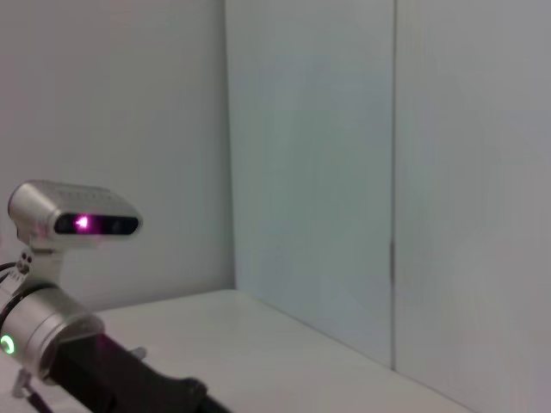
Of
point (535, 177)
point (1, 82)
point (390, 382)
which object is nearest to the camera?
point (535, 177)

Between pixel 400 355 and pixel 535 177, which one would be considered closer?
pixel 535 177

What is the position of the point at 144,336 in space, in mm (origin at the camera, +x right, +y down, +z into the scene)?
(-198, 186, 756)

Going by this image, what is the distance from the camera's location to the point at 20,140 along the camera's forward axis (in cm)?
80.7

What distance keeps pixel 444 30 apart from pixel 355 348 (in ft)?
1.393

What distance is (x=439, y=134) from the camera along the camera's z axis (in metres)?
0.578

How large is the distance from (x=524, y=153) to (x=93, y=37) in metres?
0.679

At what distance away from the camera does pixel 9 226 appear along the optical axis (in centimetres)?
79.4

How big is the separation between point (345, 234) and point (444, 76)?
0.252 m

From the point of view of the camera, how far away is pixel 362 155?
0.679 meters

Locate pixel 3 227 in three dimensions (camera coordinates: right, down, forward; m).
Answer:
(-0.418, 0.029, 0.791)

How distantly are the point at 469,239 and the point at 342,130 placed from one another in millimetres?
237

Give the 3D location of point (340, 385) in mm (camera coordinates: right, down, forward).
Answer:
(69, 208, 614)

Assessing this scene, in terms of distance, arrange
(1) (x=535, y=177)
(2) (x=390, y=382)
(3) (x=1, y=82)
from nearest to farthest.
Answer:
(1) (x=535, y=177) → (2) (x=390, y=382) → (3) (x=1, y=82)

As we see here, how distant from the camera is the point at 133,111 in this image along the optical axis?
907mm

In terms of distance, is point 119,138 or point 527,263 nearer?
point 527,263

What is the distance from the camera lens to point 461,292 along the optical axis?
0.573 metres

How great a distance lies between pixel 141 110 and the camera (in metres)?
0.914

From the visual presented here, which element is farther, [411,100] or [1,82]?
[1,82]

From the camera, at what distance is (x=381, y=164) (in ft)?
2.140

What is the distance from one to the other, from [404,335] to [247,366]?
7.85 inches

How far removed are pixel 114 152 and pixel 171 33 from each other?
237 millimetres

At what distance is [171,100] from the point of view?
946 millimetres
